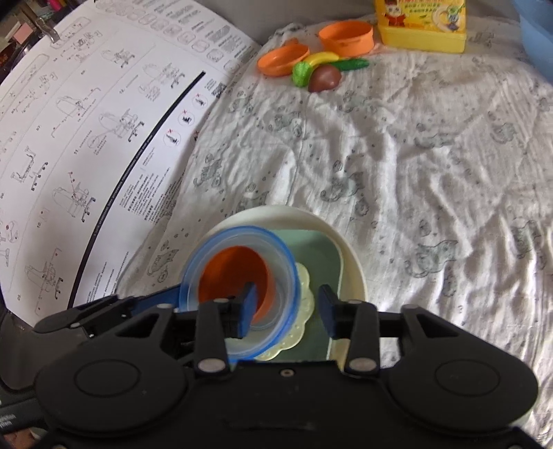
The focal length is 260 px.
(1) Does pixel <131, 137> lie farther from the camera than pixel <283, 343>? Reply YES or NO.
Solution: YES
(2) Need depth of pixel <362, 53> from the camera. Reply in plain English.
Solution: About 32.1 cm from the camera.
(3) Do you think pixel <129, 41> or pixel <392, 180> is closer to the camera? Reply in plain English.
Solution: Pixel <392, 180>.
(4) Pixel <295, 133> is how far from the camera? Reply in plain English.
Solution: It's about 30.1 cm away.
(5) Given 24 cm, is pixel <88, 183> nearer the camera than that? Reply YES or NO.
Solution: NO
(6) How far is pixel <283, 343> located from pixel <131, 137>? Reply in plain English.
Solution: Around 39.3 cm.
(7) If you measured straight from pixel <295, 133> to pixel <392, 180> with a ruler, what would you get? Reply in plain English.
Solution: Around 13.7 cm.
